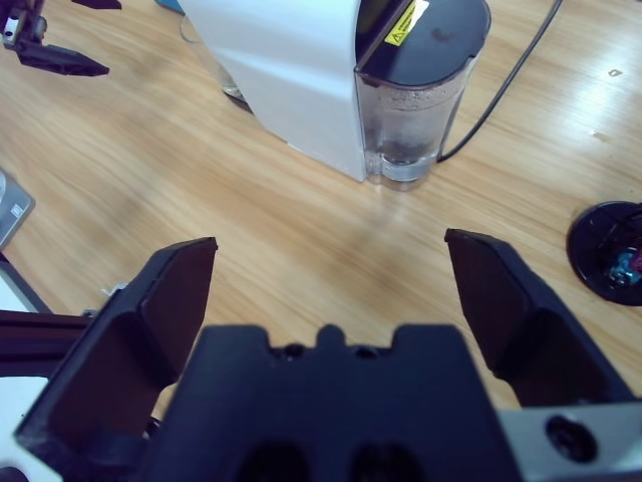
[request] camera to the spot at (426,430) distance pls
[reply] 4.4 cm
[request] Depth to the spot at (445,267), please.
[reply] 33.6 cm
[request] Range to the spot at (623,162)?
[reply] 32.8 cm
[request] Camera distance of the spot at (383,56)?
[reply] 21.6 cm
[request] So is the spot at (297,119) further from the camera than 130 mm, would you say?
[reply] yes
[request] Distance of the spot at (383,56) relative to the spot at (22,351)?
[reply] 37.5 cm
